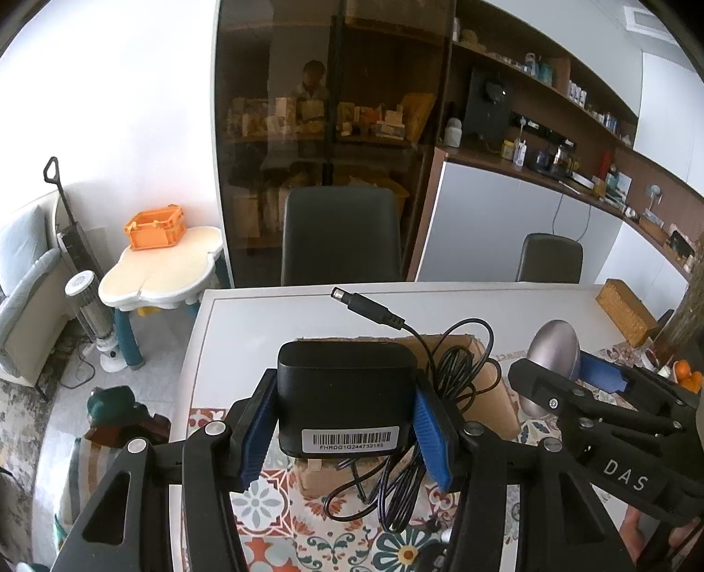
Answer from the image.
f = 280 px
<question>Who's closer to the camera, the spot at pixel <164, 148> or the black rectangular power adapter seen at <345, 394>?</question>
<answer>The black rectangular power adapter seen at <345, 394></answer>
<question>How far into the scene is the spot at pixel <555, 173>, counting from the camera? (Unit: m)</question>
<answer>~1.181 meters</answer>
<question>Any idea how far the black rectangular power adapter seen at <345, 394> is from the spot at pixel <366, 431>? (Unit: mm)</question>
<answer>~18 millimeters</answer>
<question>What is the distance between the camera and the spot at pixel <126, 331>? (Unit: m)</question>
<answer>~0.997 meters</answer>
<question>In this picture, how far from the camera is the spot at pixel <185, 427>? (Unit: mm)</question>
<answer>~331 millimeters</answer>
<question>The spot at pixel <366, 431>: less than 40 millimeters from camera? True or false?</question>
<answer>False</answer>
